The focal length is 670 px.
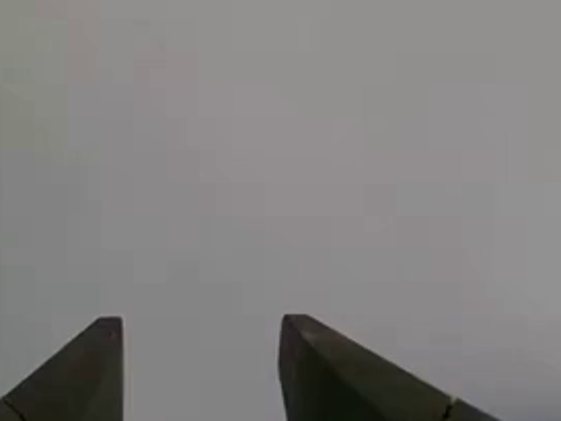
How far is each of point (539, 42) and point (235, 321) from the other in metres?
0.123

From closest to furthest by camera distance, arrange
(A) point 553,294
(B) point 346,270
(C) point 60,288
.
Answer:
1. (C) point 60,288
2. (B) point 346,270
3. (A) point 553,294

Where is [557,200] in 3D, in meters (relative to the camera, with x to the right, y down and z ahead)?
(0.082, -0.003, 0.224)

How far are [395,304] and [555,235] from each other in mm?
57

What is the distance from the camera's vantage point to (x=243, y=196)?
0.605 ft

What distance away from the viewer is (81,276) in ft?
0.549

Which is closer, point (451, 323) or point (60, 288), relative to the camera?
point (60, 288)

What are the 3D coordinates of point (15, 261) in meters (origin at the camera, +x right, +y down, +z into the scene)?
(-0.067, 0.013, 0.160)

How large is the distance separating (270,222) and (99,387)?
4.51 inches

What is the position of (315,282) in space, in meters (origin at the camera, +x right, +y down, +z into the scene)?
(0.009, 0.020, 0.194)

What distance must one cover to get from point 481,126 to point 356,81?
42 mm

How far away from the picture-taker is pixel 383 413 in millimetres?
75

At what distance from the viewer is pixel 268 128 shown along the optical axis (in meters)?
0.186

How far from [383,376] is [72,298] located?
0.105 meters

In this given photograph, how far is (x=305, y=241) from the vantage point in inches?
7.57

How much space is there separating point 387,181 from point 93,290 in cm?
8.9

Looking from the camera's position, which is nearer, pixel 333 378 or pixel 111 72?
pixel 333 378

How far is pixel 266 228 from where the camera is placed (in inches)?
7.38

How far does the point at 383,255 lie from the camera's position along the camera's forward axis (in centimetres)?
20.2

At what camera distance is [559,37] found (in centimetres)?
22.1

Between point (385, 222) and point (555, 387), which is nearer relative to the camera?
point (385, 222)

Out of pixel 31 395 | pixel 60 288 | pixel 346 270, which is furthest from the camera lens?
pixel 346 270

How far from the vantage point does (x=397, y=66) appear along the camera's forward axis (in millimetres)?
200
